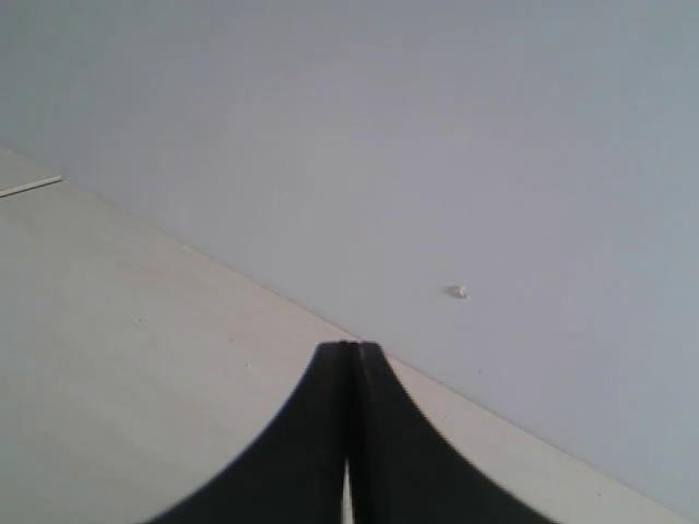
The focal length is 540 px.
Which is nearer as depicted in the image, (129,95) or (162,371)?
(162,371)

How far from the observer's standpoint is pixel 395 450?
75 millimetres

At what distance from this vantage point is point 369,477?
7.1 cm

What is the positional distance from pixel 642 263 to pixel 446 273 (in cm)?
21.4

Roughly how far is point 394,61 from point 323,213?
7.53 inches

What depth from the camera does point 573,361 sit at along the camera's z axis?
2.174 ft

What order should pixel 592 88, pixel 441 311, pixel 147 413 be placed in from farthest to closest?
pixel 441 311 → pixel 592 88 → pixel 147 413

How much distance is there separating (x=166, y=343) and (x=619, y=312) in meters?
0.500

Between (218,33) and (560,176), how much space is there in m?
0.401

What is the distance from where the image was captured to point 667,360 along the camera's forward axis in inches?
25.26

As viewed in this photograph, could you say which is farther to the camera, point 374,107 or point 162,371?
point 374,107

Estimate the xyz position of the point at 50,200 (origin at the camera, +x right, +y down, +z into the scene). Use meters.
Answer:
(-0.348, -0.044, 0.636)

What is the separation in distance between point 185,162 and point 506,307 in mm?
426

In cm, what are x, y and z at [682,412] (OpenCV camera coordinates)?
(40.9, 21.3, 66.4)

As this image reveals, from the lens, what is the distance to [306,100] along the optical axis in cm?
59.9

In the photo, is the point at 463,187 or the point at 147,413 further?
the point at 463,187

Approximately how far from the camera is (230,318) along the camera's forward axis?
600 millimetres

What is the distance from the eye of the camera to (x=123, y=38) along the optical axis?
60.8cm

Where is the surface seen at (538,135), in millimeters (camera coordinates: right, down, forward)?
(202, -108, 571)

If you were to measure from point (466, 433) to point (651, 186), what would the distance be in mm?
341

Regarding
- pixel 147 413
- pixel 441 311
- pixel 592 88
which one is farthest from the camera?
pixel 441 311

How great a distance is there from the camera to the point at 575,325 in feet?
2.115

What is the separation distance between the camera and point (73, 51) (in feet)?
2.045
